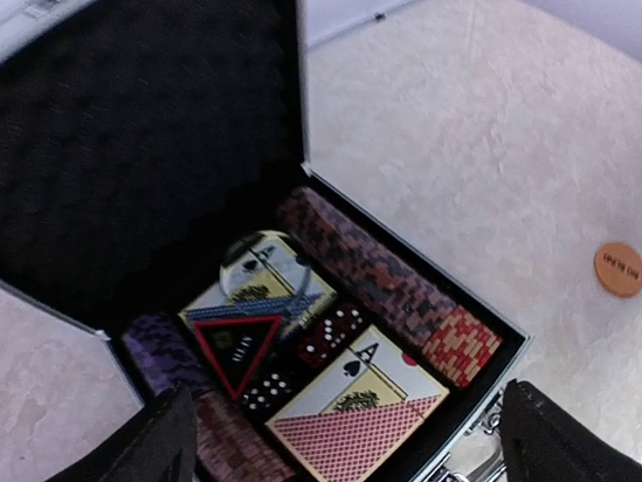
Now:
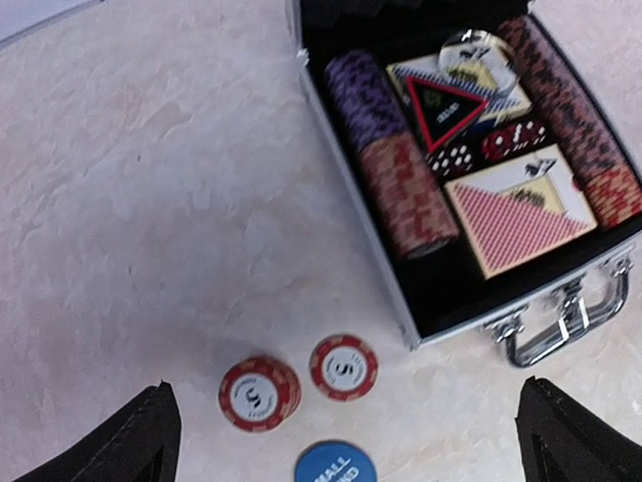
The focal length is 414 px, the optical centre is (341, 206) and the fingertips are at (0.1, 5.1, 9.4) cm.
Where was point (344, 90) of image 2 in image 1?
[142, 363]
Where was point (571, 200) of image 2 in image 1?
[408, 378]
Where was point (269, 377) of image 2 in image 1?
out of view
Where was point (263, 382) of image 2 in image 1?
out of view
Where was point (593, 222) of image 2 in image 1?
[443, 390]
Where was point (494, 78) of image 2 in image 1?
[285, 280]
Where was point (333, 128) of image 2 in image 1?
[147, 403]
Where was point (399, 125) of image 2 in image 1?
[196, 387]
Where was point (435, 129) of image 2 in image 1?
[234, 372]
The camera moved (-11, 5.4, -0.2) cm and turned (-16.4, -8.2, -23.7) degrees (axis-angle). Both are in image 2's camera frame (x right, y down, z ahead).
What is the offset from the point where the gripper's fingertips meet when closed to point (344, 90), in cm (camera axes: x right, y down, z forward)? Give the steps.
Same point in image 1: (142, 363)
Lens distortion: too large to triangulate
Depth: about 25.8 cm
Right of the camera: about 0.2 cm
Down from the camera: about -7.4 cm
Offset = (right, down, depth) - fingertips = (0.2, -7.4, 25.8) - (0.1, 5.1, 9.4) = (0.1, -12.5, 16.4) cm
Between the fingers? no
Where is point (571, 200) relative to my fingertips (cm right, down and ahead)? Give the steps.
Same point in image 1: (408, 378)
Lens distortion: too large to triangulate
Depth: about 24.4 cm
Right of the camera: about 15.1 cm
Down from the camera: about -0.4 cm
Offset = (right, down, depth) - fingertips = (15.1, -0.4, 24.4) - (0.1, 5.1, 9.4) = (15.0, -5.5, 15.0) cm
Between the fingers? no
